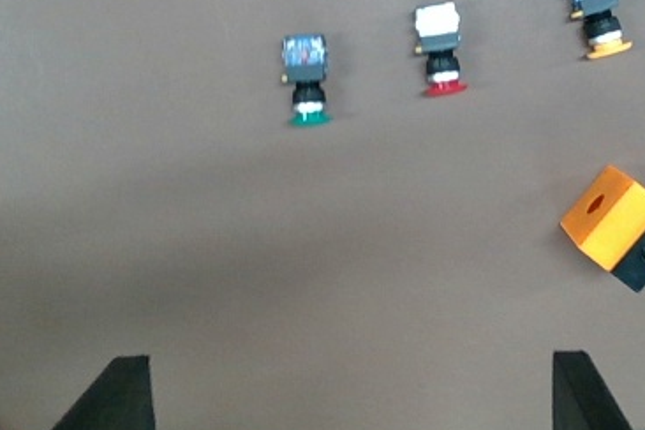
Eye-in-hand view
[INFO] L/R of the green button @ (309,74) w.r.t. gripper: Left.
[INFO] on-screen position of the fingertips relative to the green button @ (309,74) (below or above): Below.
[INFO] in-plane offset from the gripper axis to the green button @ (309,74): 6cm to the left, 5cm up.
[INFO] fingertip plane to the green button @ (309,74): 43cm.
